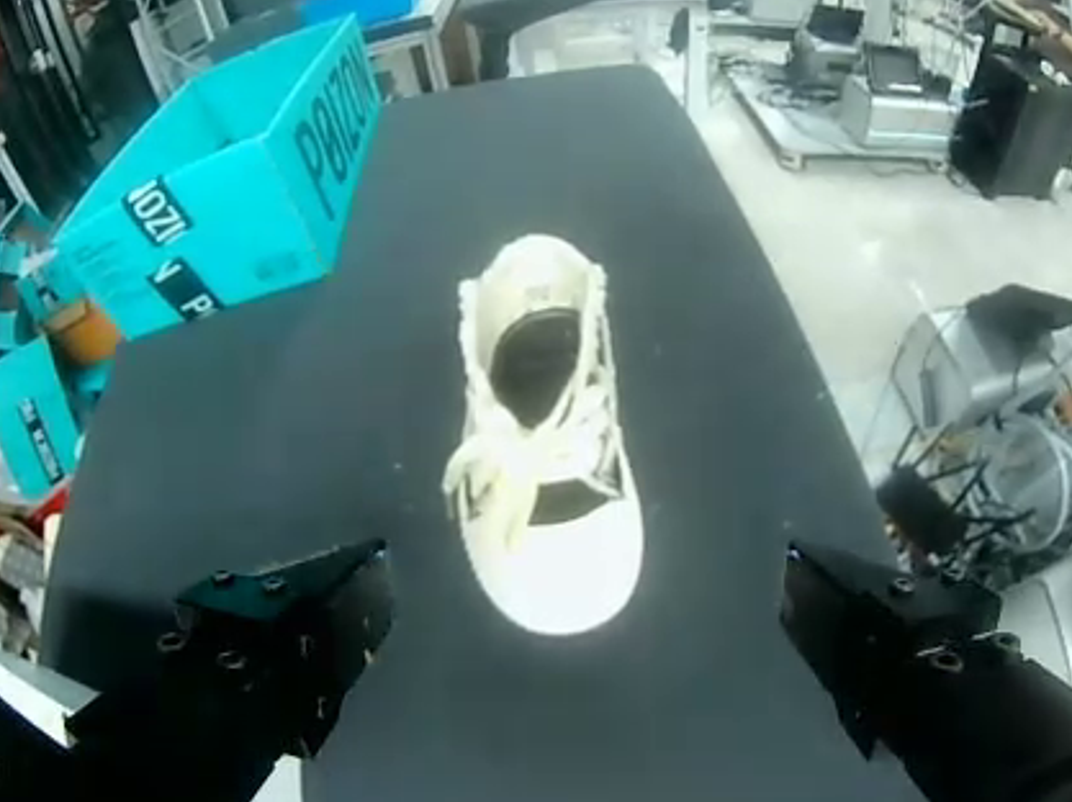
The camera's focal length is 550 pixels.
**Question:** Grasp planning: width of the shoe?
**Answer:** 3 inches.

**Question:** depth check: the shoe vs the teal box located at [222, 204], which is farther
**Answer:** The teal box.

